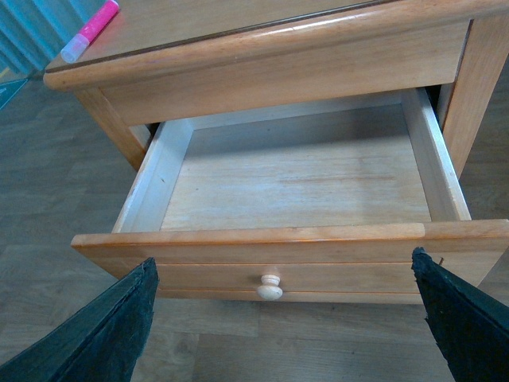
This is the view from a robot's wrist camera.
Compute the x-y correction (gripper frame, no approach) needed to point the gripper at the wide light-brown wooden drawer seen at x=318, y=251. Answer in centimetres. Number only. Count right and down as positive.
(4.4, 10.0)

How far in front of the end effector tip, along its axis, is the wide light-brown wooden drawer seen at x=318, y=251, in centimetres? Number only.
12.7

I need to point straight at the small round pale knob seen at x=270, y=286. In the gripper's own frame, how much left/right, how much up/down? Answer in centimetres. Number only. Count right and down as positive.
(0.6, 15.3)

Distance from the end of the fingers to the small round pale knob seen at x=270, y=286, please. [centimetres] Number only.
20.6

